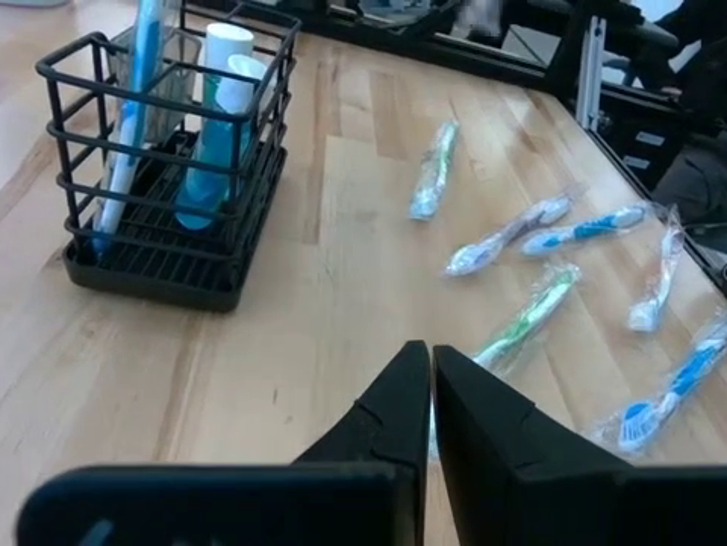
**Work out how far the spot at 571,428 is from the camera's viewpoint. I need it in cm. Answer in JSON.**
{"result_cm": 22}

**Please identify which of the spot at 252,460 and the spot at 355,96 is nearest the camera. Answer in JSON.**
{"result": "spot at 252,460"}

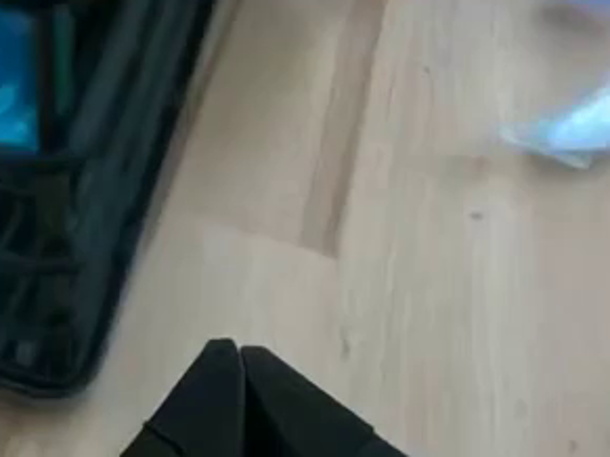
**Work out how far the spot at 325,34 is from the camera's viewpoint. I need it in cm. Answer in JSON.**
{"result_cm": 21}

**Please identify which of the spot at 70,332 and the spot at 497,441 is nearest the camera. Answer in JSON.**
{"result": "spot at 70,332"}

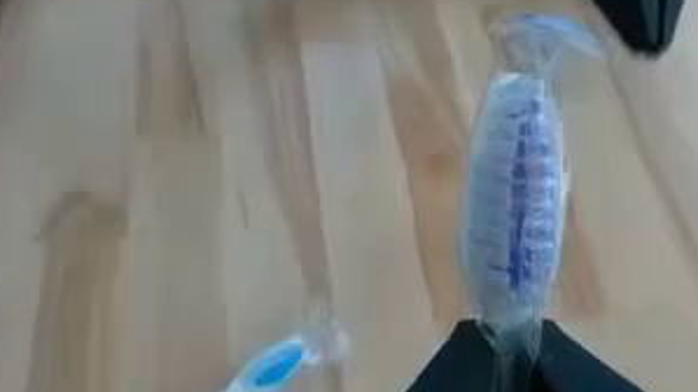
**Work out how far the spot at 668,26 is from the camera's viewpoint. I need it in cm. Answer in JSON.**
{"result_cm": 29}

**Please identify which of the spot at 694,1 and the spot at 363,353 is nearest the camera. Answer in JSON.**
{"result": "spot at 363,353"}

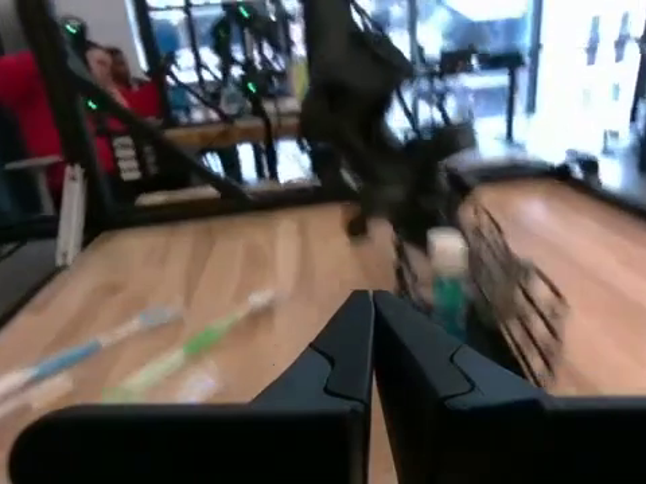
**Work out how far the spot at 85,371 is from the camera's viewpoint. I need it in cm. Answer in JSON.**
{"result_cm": 37}

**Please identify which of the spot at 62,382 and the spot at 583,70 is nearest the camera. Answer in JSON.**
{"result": "spot at 62,382"}

